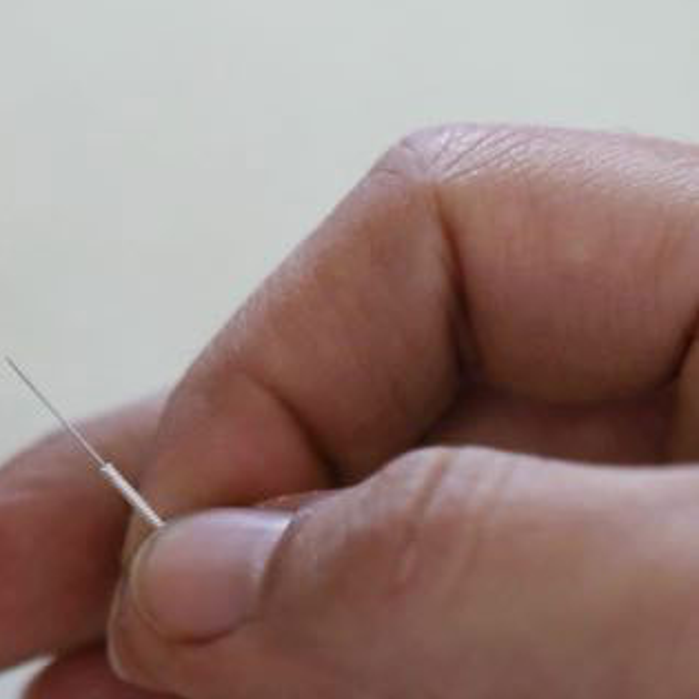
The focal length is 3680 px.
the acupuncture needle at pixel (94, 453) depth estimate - 37.6 centimetres.
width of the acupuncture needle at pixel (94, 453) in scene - 0.1 centimetres.
